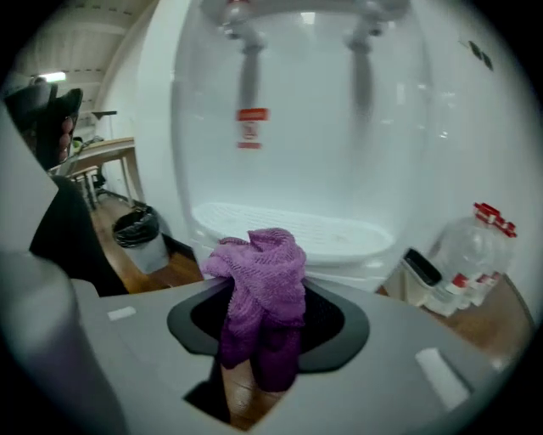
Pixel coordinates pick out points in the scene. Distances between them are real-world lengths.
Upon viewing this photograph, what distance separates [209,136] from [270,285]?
155mm

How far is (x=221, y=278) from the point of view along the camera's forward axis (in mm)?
90

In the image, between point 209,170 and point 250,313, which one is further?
point 209,170

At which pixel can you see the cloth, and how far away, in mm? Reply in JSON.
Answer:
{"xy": [261, 280], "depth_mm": 75}

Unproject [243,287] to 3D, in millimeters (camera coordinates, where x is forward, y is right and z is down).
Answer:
(81, -18, 51)

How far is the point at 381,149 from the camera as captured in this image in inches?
3.25

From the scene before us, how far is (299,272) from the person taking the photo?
3.11 inches

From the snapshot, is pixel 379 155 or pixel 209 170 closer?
pixel 379 155

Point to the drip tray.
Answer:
(297, 229)

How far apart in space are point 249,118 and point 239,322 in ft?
0.56

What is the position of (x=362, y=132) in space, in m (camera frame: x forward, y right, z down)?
(0.083, 0.078, -0.069)

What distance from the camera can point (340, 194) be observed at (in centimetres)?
11.2

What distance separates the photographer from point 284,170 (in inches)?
4.64

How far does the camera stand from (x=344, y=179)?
10.5 cm

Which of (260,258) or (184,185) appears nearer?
(260,258)

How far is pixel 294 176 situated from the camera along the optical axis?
0.12 m

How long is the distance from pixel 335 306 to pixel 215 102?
199 mm

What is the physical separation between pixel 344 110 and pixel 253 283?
0.15 meters

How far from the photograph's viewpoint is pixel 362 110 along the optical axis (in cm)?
7.4
